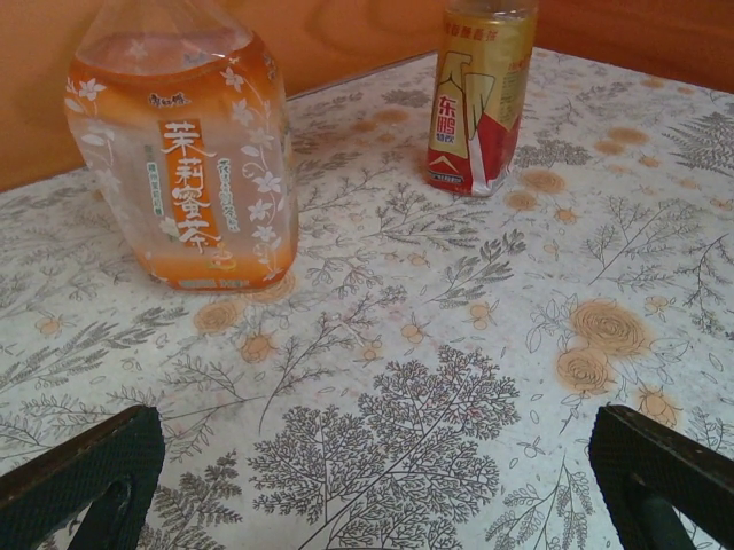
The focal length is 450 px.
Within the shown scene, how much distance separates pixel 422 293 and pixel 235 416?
0.451ft

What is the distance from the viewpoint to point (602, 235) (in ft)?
1.116

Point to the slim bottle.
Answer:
(476, 97)

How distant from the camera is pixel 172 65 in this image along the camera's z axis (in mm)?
206

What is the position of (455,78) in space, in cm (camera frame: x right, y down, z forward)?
(6.4, -14.2, 32.3)

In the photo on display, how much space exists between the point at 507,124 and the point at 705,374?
20.7cm

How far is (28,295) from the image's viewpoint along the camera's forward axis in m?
0.301

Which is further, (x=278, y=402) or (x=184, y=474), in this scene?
(x=278, y=402)

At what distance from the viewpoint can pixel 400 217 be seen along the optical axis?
14.24 inches

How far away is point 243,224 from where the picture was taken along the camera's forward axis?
0.256 meters

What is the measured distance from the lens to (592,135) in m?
0.467

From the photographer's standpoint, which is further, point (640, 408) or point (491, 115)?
point (491, 115)

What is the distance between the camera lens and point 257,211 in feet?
0.829

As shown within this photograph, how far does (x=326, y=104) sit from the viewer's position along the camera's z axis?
1.764 ft

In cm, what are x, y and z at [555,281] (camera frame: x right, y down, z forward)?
(12.8, 0.5, 30.3)

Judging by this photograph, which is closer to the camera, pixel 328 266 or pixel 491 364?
pixel 491 364

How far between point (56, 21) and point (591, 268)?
50.6 cm

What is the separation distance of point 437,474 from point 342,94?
48.2 cm

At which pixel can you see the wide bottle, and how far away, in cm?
[184, 149], 22.8 cm
